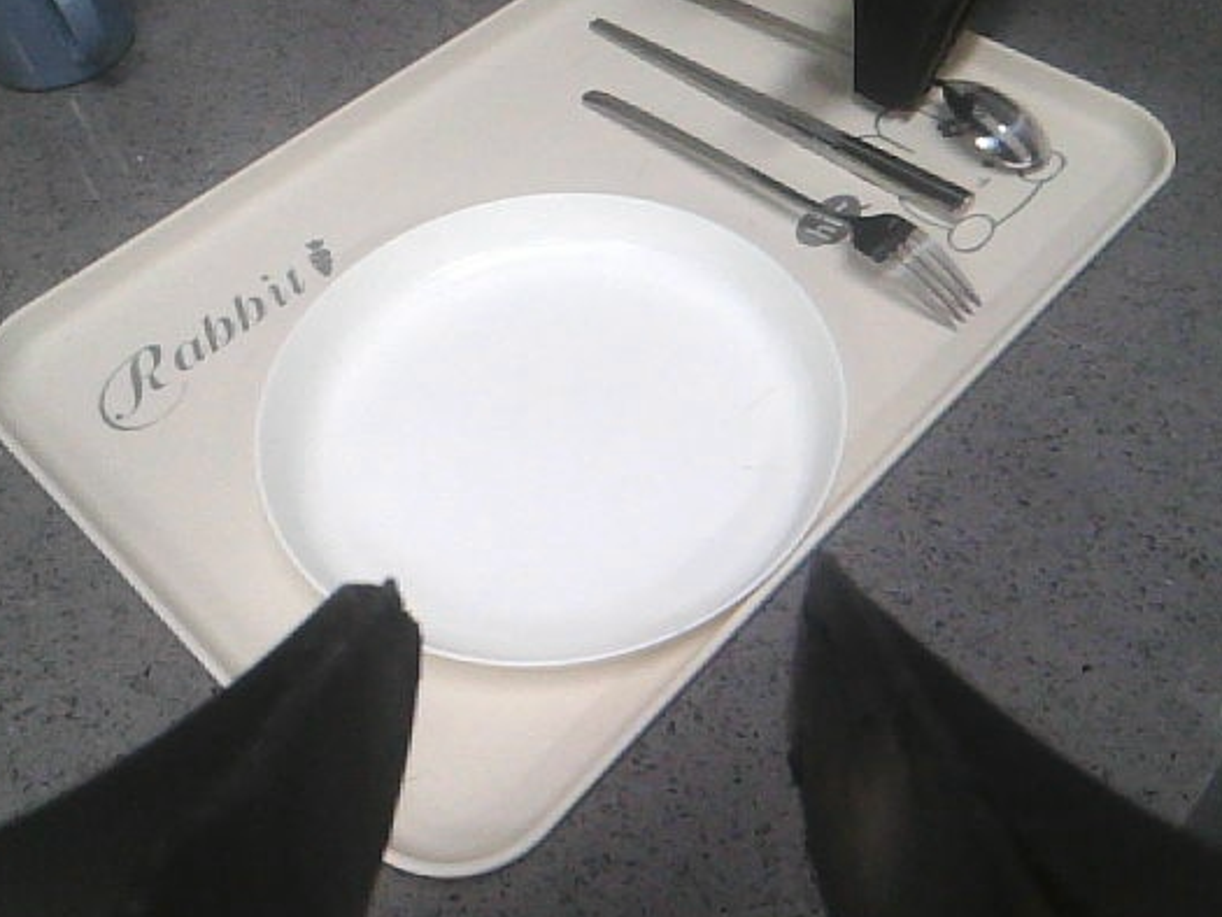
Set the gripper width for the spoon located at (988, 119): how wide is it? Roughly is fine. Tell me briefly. The physical width of the spoon located at (988, 119) comes out to 1 in.
